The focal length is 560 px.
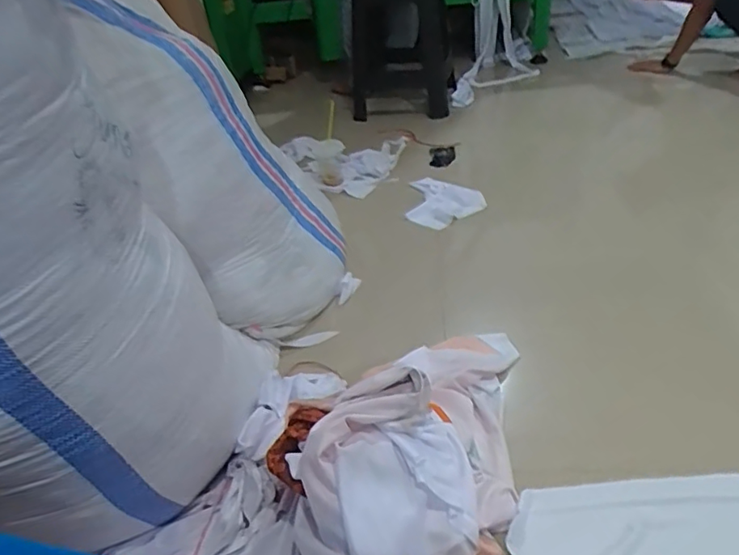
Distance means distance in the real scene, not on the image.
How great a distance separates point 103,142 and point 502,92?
1992 mm

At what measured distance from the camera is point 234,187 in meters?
0.958

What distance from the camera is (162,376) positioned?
681 millimetres

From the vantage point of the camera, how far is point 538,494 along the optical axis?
0.787 meters

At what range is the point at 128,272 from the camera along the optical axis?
0.632 meters

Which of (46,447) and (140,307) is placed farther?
(140,307)

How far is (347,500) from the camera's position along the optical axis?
680 millimetres

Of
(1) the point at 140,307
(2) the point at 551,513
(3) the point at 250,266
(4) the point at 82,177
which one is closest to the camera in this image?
(4) the point at 82,177

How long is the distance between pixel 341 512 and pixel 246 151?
62.6 cm

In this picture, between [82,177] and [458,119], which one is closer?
[82,177]

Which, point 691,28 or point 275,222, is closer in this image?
point 275,222

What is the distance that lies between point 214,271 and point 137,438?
41.1 cm

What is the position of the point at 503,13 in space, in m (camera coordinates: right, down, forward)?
(0.566, -1.117, 2.384)

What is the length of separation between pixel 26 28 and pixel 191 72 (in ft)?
1.366

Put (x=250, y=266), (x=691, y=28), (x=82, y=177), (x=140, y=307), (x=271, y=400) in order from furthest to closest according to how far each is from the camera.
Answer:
(x=691, y=28) > (x=250, y=266) > (x=271, y=400) > (x=140, y=307) > (x=82, y=177)

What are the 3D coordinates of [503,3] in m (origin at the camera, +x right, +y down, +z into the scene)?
(0.561, -1.148, 2.364)

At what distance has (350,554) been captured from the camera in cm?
66.2

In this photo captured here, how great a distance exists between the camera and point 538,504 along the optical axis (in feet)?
2.549

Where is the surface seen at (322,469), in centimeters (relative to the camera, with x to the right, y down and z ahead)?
(-5.7, 23.2, 68.2)

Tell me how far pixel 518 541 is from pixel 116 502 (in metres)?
0.503

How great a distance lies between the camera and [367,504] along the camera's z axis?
2.251ft

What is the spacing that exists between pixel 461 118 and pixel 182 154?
156.3 centimetres

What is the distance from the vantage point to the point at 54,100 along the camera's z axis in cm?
48.3
